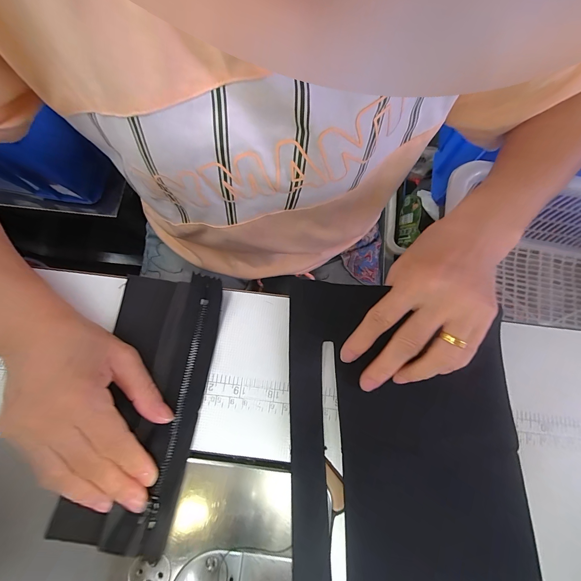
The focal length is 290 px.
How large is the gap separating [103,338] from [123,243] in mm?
1176

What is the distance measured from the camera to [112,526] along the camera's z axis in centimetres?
19.2

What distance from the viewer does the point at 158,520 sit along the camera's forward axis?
19.3 centimetres

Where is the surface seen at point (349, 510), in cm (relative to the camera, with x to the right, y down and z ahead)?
(4.0, 15.2, 20.0)

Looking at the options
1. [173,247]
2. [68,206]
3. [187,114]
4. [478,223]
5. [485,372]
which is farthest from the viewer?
[68,206]

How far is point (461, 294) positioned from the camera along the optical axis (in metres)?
0.176

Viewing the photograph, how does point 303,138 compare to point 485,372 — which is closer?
point 303,138

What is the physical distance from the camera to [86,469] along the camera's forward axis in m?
0.177

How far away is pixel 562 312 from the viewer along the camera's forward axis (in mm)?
473

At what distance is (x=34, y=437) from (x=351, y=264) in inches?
15.07

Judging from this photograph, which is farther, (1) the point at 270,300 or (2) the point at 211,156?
(1) the point at 270,300

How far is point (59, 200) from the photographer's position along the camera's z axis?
0.517 m

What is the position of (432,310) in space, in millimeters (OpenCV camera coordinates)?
(90, 13, 183)

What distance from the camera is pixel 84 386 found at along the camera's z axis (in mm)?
171

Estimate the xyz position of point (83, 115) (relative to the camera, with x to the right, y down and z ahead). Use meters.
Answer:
(-0.150, -0.127, 0.210)

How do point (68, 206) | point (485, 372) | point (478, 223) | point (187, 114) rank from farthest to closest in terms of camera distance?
1. point (68, 206)
2. point (485, 372)
3. point (478, 223)
4. point (187, 114)

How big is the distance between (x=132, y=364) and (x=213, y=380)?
5.8cm

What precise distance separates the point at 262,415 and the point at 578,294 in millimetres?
575

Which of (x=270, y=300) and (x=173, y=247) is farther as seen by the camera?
(x=173, y=247)

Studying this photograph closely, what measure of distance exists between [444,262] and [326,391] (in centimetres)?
12.2

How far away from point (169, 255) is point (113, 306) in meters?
0.209

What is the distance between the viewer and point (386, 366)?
0.203 metres

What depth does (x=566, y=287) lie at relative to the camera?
0.486 m
